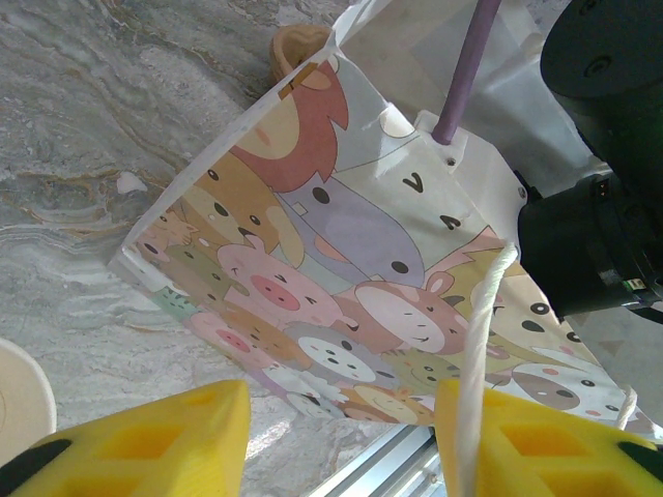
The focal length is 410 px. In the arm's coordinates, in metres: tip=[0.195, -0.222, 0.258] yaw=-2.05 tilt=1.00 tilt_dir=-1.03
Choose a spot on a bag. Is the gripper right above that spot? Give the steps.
Bag: pixel (323, 245)
Going straight down, the gripper lands at: (110, 398)
Gap right in the picture ≈ 0.023 m
Gap up in the picture ≈ 0.055 m
Picture right, in the arm's axes = (cos(yaw), sin(yaw)) = (cos(-2.05), sin(-2.05)) = (-0.461, -0.887)
Picture up, in the arm's axes = (-sin(yaw), cos(yaw)) = (0.887, -0.461)
Move = gap right × picture right + gap up × picture up = 0.023 × (-0.461, -0.887) + 0.055 × (0.887, -0.461) = (0.038, -0.046) m
Target = tip + move = (0.195, -0.222) + (0.038, -0.046) = (0.233, -0.268) m
Length of the move = √(0.038² + (-0.046)²) = 0.060 m
Lined up (within 0.02 m)? 0.060 ≥ 0.02, so no
